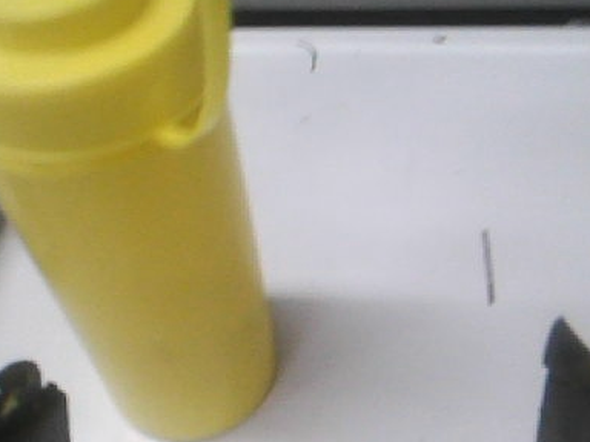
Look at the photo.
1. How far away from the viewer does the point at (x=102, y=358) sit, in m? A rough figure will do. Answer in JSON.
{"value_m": 0.22}
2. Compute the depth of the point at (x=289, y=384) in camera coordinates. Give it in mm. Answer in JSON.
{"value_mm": 275}
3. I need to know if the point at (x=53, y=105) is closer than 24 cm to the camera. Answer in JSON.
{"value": true}
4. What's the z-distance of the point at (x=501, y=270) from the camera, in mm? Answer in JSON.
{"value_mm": 303}
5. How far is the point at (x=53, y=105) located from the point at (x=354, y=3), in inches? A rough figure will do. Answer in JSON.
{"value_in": 12}
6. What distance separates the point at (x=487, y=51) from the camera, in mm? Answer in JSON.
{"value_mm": 398}
